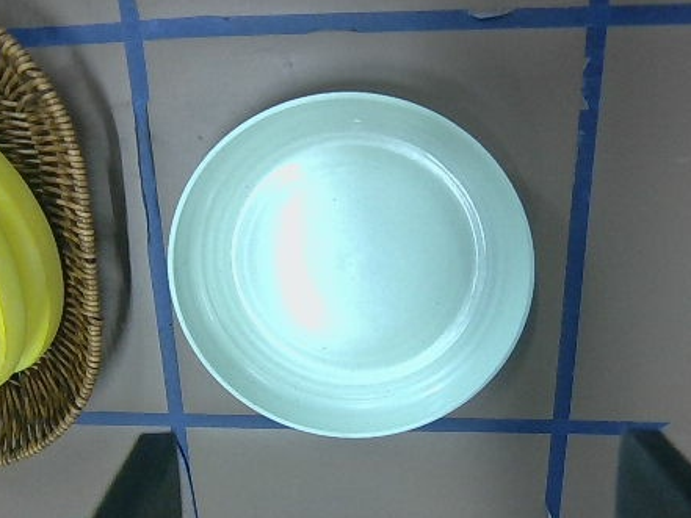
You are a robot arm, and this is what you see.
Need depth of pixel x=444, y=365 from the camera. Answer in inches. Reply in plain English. Pixel x=444, y=365 is at a depth of 16.5 in.
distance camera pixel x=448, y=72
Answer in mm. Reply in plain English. The camera is separated from pixel x=448, y=72 by 379 mm.
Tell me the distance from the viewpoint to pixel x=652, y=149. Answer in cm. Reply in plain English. Seen from the camera, pixel x=652, y=149 lies at a depth of 38.4 cm.
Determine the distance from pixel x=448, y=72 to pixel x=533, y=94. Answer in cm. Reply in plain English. Pixel x=533, y=94 lies at a distance from pixel x=448, y=72 of about 4.5 cm.
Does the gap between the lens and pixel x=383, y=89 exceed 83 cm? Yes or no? no
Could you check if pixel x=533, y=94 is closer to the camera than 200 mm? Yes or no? no
